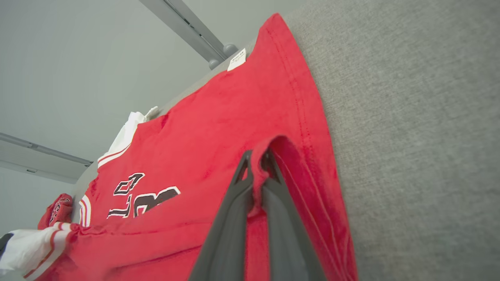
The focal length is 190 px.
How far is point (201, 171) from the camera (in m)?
0.168
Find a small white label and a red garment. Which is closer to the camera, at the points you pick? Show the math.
Small white label: at (238, 59), depth ≈ 22.8 cm
Red garment: at (254, 110), depth ≈ 16.6 cm
Compare the depths: 16.6 < 22.8
Closer: red garment
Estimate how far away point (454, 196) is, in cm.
7.7
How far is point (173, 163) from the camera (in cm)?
20.1
